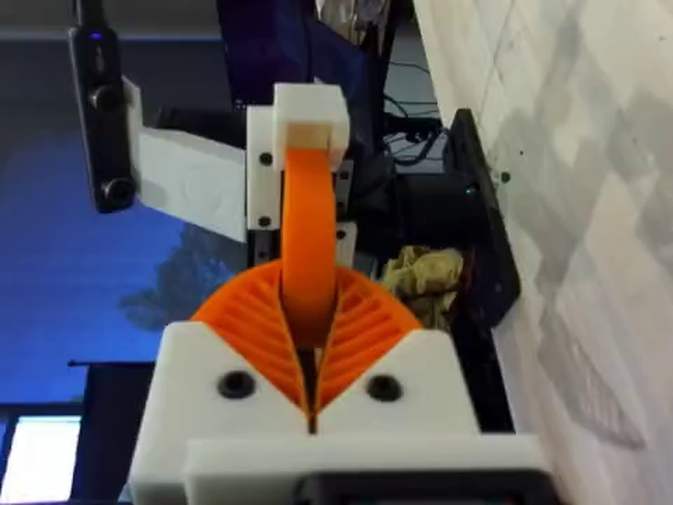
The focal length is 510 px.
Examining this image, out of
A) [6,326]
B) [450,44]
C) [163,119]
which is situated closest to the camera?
[163,119]

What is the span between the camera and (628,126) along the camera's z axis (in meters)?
0.266

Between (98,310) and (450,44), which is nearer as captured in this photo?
(450,44)

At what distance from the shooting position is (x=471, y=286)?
0.473 metres

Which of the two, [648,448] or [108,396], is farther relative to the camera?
[108,396]

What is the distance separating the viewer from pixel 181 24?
341.0cm

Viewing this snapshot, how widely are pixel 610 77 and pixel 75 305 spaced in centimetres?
269.3

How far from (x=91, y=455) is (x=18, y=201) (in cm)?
160.2

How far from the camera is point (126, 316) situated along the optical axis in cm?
253.8

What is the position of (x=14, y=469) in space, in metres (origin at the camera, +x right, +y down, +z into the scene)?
(-1.456, 0.983, 2.227)

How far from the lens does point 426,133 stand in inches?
42.71

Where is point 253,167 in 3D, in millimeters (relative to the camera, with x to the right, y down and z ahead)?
(-46, -47, 278)

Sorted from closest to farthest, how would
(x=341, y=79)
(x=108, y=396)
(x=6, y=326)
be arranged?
(x=341, y=79)
(x=108, y=396)
(x=6, y=326)

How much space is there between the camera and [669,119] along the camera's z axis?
239mm

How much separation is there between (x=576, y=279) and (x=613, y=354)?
0.166 feet

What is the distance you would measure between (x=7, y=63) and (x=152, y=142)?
11.867 feet

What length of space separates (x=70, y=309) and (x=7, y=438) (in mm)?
640

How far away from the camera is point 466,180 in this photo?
0.449 metres

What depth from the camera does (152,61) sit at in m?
3.341

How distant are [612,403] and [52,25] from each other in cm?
390.2

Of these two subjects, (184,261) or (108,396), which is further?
(184,261)

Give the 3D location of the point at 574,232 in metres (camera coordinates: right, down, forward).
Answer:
(0.141, -0.012, 0.317)

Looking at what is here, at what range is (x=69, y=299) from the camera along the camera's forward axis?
2518 millimetres
